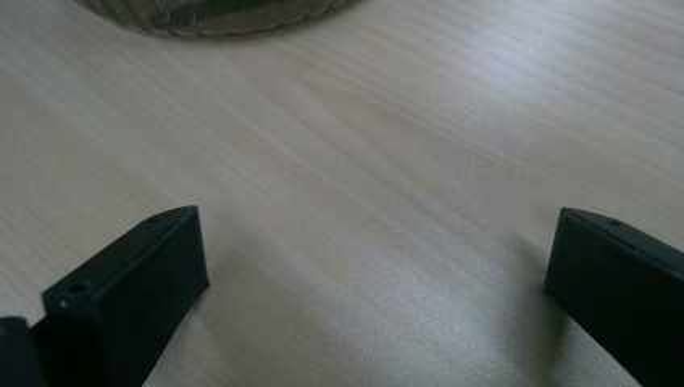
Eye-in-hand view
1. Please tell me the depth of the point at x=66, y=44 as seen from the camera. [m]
0.141m
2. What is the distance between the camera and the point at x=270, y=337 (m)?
0.092m
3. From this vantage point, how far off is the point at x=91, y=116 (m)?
0.125m
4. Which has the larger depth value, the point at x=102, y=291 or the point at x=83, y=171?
the point at x=83, y=171
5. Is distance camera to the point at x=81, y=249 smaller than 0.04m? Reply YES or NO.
NO
